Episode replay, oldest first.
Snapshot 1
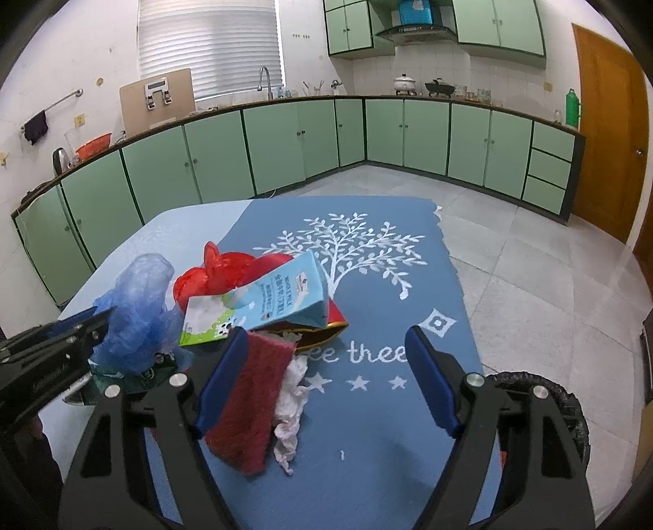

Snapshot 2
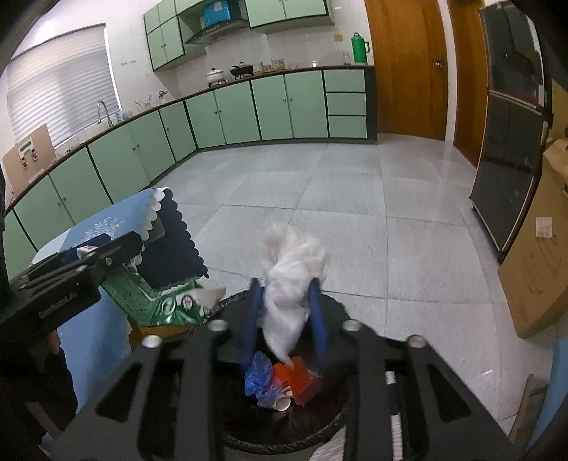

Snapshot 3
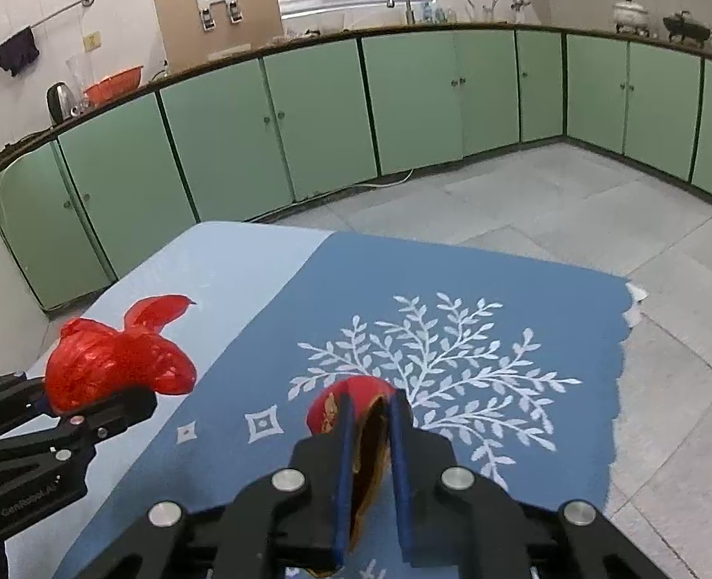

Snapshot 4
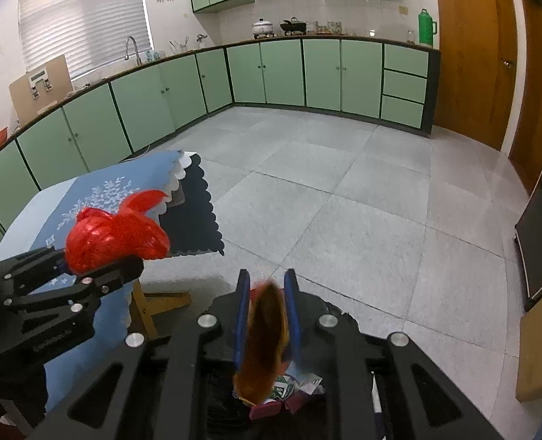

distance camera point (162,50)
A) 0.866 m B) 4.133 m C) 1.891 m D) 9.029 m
C) 1.891 m
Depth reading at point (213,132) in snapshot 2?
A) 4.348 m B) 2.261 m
B) 2.261 m
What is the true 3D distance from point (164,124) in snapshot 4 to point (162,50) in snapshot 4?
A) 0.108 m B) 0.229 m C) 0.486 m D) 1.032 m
D) 1.032 m
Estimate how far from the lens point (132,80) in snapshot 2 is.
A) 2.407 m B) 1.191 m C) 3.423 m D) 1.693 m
D) 1.693 m
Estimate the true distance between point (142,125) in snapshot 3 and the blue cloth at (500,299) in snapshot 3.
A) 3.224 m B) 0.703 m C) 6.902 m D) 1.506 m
D) 1.506 m
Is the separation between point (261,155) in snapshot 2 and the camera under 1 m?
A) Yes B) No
B) No
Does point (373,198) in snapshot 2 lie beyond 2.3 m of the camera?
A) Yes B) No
B) No
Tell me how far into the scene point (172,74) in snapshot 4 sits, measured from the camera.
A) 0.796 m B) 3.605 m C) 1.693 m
C) 1.693 m
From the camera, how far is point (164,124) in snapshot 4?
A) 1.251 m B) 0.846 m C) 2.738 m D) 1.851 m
D) 1.851 m
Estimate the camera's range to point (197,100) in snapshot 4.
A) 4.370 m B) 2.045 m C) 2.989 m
B) 2.045 m
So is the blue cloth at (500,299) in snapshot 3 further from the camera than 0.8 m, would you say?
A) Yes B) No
B) No
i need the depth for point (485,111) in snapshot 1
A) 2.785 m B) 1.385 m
B) 1.385 m
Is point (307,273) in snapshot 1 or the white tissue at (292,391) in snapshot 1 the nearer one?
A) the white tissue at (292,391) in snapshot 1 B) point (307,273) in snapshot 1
A) the white tissue at (292,391) in snapshot 1
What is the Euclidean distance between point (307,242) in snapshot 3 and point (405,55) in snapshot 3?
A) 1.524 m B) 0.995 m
A) 1.524 m
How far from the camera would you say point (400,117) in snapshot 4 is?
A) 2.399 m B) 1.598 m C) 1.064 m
B) 1.598 m
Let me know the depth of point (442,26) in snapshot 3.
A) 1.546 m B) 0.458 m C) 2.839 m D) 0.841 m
A) 1.546 m
